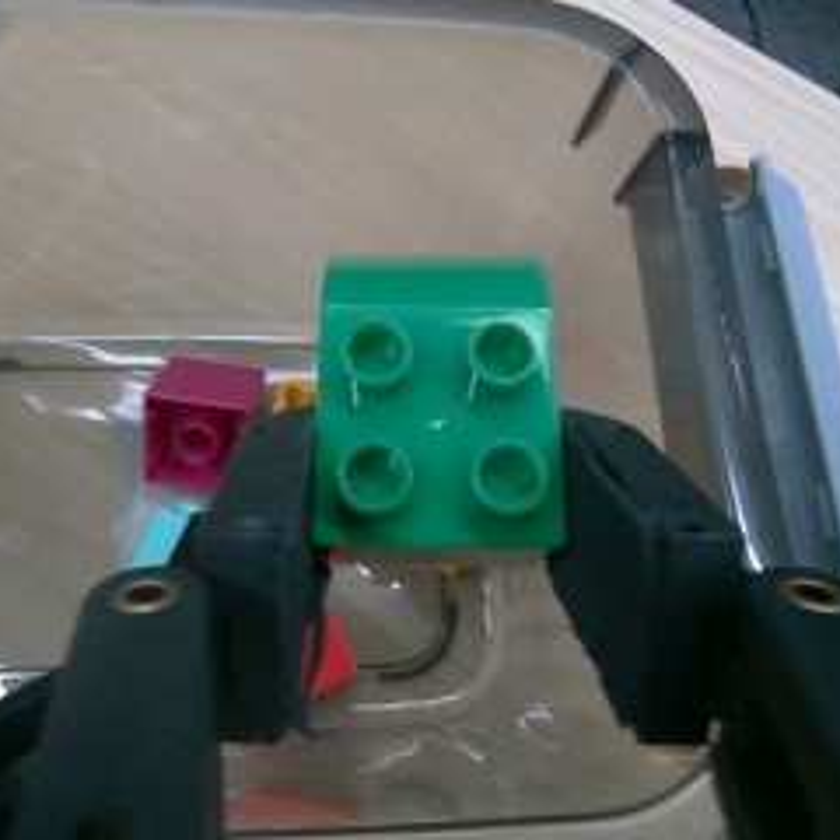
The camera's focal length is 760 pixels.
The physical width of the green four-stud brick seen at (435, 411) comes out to 3.0 centimetres.
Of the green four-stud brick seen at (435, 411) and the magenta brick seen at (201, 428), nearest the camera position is the green four-stud brick.
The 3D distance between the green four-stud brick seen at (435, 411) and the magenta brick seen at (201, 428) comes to 15.1 centimetres.
